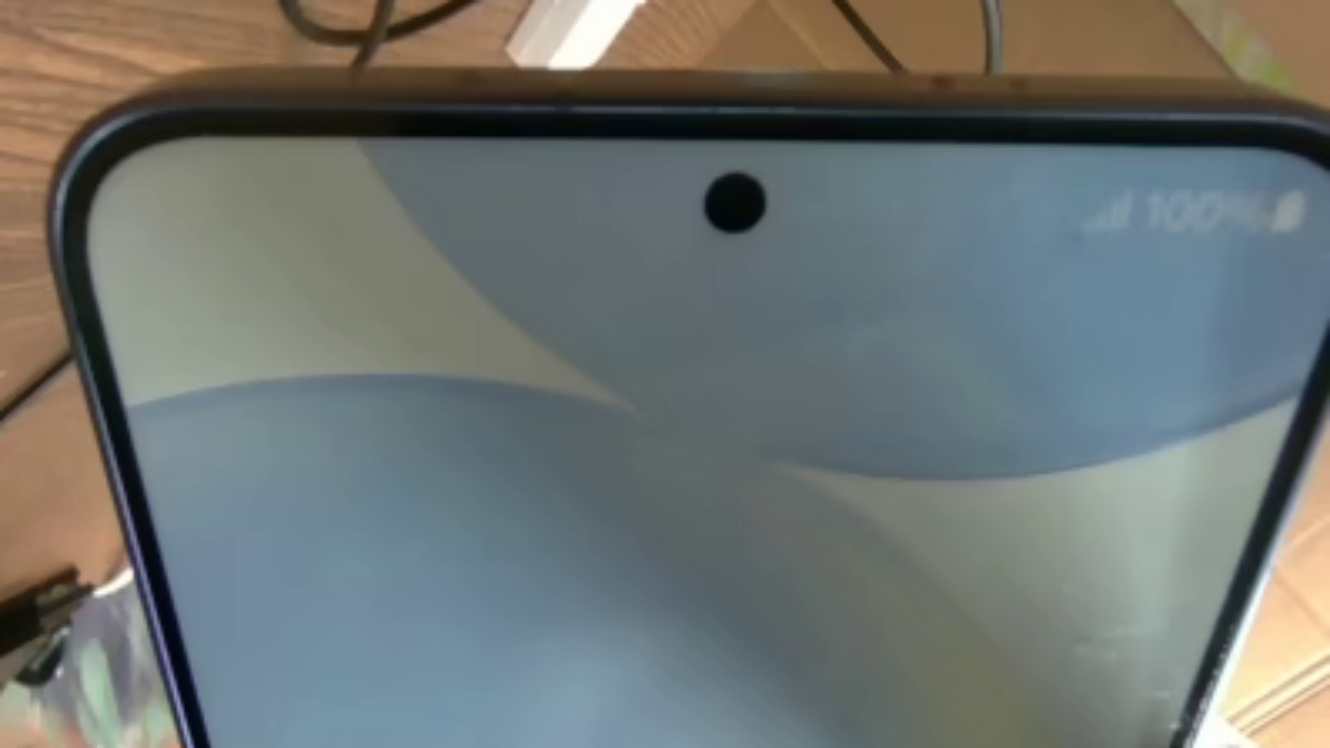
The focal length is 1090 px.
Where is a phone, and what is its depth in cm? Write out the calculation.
Pixel: (706, 419)
Edge pixels: (142, 582), (1258, 582)
Apparent size = 1258 - 142 = 1116 px
Physical size ≈ 7.3 cm
Depth = focal length × physical size / apparent size = 1090 × 7.3 / 1116 = 7.1 cm
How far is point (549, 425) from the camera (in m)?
0.066
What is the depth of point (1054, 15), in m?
0.822
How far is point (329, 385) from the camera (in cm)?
6.5
